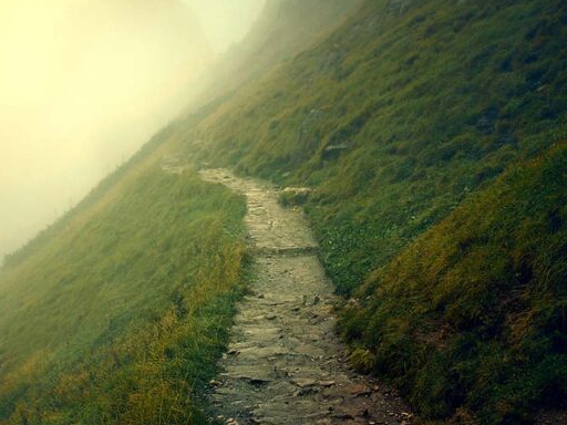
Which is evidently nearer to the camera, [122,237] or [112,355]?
[112,355]

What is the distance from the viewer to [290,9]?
80.7 meters

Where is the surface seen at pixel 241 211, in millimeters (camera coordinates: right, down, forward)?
(-2278, -8, 23092)

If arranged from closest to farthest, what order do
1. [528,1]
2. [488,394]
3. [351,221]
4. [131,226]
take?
1. [488,394]
2. [351,221]
3. [528,1]
4. [131,226]

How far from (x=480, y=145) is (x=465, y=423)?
14.2 metres

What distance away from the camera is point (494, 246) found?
1067 centimetres

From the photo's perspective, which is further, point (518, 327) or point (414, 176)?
point (414, 176)

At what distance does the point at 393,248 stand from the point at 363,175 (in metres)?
7.38

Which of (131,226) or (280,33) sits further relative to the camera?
(280,33)

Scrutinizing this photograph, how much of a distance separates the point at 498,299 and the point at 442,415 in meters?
2.76

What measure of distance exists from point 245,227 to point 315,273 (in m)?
5.90

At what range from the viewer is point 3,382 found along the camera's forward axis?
60.4ft

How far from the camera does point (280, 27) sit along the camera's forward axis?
81.3 m

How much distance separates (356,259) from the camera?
51.1ft

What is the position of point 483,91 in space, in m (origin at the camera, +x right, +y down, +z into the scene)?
(8.98, -5.54, 22.23)

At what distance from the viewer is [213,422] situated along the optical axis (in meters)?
8.21

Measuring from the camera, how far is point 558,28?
22309 millimetres

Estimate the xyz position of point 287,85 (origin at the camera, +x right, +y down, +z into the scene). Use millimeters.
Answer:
(69, -11410, 41182)

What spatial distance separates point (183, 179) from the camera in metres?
32.6

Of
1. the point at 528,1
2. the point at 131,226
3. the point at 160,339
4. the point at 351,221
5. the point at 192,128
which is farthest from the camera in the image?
the point at 192,128

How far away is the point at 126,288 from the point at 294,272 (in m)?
9.86

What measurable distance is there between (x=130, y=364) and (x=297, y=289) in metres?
5.82

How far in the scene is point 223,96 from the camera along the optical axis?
64075mm
